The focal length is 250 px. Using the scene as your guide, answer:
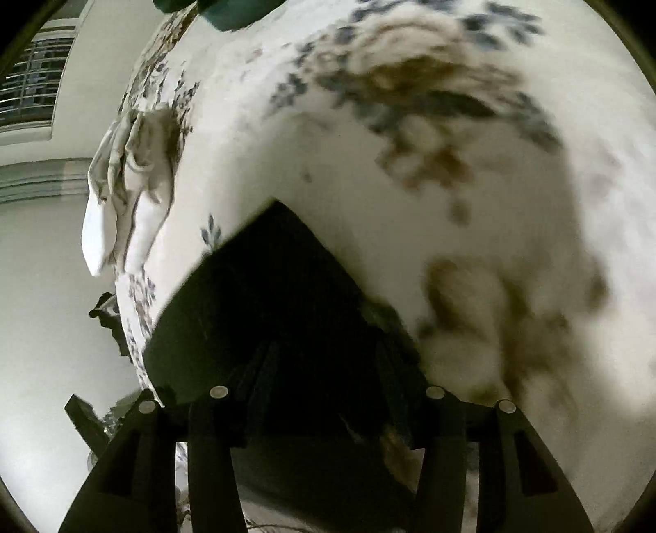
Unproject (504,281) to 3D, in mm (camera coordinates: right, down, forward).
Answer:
(104, 3, 121)

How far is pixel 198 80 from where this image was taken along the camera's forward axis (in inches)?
10.56

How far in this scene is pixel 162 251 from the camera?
0.353 m

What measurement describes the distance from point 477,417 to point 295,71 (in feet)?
0.903

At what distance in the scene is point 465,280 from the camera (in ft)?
0.442

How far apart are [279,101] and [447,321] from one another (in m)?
0.228

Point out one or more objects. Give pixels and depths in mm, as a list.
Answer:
- crumpled white garment [126,184]: 256 mm

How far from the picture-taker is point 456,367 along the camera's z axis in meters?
0.140

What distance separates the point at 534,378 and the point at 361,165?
183 millimetres

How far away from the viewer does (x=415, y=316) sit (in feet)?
0.509

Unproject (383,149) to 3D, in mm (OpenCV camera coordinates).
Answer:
(39, -85, 153)

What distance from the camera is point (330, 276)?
18.4 centimetres

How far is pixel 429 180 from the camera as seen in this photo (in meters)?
0.139

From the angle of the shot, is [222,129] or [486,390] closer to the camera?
[486,390]

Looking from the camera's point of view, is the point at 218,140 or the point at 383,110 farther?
the point at 218,140

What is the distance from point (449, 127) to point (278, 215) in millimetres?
146

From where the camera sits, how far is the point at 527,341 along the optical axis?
0.373 ft

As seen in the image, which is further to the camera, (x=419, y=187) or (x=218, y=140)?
(x=218, y=140)
